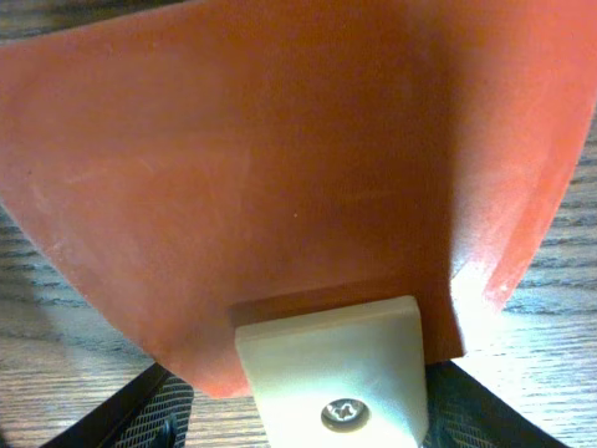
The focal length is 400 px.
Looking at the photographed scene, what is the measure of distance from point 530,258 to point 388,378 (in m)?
0.039

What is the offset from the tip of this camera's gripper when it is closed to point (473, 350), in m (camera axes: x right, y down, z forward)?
(0.042, -0.004, 0.002)

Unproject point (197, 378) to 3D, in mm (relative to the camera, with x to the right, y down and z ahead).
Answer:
(-21, 32, 83)

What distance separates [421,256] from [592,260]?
4.4 centimetres

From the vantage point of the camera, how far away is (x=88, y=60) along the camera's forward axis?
0.063 meters

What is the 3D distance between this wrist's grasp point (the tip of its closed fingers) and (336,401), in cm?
1.7

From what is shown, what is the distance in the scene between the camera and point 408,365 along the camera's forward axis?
2.92 inches

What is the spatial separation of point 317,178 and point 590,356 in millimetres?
84

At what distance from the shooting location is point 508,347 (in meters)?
0.097

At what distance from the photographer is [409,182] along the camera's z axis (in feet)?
0.232

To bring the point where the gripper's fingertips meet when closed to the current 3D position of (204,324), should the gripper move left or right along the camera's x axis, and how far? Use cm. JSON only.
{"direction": "left", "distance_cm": 1.8}

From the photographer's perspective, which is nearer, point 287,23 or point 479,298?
point 287,23

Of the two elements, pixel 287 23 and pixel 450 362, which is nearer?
pixel 287 23

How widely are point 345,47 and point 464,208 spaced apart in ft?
0.116

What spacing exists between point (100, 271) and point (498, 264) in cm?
7.8

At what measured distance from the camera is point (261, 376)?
0.075 m

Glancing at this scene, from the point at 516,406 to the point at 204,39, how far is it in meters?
0.113

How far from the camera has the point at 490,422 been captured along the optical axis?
0.061 metres

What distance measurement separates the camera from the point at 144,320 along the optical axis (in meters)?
0.079

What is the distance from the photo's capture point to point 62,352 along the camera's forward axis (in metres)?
0.094

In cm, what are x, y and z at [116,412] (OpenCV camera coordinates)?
(-2.9, 3.0, 6.4)

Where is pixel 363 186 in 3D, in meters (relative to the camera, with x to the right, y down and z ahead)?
(0.011, -0.007, 0.070)

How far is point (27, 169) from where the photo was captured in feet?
0.229
